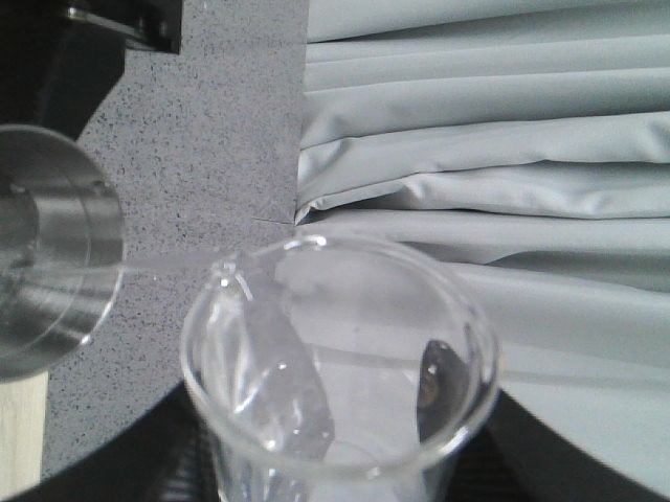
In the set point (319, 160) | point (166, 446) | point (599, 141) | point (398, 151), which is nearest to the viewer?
point (166, 446)

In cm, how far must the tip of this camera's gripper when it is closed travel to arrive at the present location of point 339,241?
3.5

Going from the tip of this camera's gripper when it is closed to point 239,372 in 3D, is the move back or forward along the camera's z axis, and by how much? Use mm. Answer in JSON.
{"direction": "back", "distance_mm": 23}

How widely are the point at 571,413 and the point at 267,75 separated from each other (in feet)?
1.486

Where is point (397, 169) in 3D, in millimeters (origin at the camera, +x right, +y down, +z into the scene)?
(59, -71, 519)

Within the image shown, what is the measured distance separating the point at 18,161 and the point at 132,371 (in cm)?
27.0

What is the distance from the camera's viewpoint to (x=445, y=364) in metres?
0.102

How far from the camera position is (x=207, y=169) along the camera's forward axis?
15.92 inches

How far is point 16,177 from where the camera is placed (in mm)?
103

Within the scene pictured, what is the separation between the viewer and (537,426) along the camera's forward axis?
0.265ft

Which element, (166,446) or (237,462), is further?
(237,462)

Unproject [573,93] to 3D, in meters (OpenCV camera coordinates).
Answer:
(0.217, -0.135, 0.478)

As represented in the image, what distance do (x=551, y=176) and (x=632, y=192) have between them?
0.070 meters

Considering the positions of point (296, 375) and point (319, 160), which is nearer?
point (296, 375)

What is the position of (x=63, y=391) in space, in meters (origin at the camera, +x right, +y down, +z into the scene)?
(-0.152, 0.084, 0.286)

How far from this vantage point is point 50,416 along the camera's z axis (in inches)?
10.95

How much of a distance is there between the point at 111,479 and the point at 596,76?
1.678 ft

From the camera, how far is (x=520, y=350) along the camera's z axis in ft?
1.742

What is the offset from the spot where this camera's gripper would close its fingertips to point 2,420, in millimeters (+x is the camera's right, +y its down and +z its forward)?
(-151, 49, 113)

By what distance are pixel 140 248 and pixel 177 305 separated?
0.200 feet

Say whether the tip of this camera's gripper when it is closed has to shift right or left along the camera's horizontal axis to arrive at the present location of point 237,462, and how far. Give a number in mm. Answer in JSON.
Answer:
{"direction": "left", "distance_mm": 21}

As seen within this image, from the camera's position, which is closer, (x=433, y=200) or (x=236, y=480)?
(x=236, y=480)

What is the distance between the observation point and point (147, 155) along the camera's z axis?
1.106ft

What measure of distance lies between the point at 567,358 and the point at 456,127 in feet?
0.848

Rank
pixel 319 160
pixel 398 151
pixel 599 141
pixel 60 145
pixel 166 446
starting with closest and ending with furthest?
pixel 166 446 < pixel 60 145 < pixel 599 141 < pixel 398 151 < pixel 319 160

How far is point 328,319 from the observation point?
11.3cm

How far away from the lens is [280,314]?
0.358 feet
